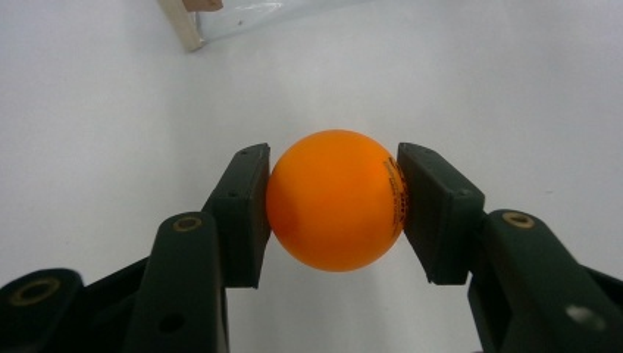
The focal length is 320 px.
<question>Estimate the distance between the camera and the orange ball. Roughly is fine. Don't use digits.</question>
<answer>three inches</answer>
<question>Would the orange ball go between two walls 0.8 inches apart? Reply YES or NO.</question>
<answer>NO</answer>
